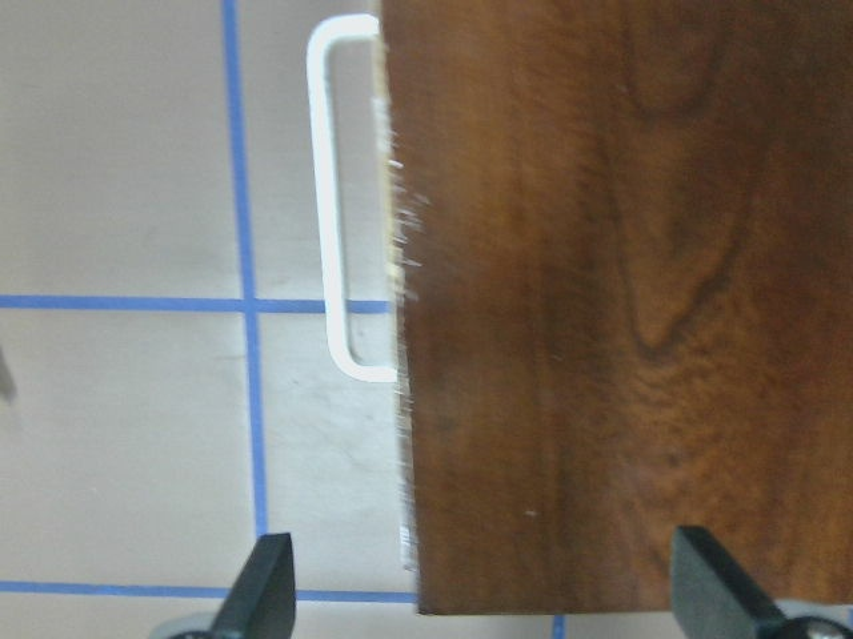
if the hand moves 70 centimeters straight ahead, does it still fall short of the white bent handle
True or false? False
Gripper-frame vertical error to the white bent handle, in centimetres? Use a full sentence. For the arm to point straight at the white bent handle, its up/down shift in the gripper's own frame is 22.5 centimeters up.
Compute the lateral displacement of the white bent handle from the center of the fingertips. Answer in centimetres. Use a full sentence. The sideways correction needed to align the end effector with the white bent handle is 7.6 centimeters left.
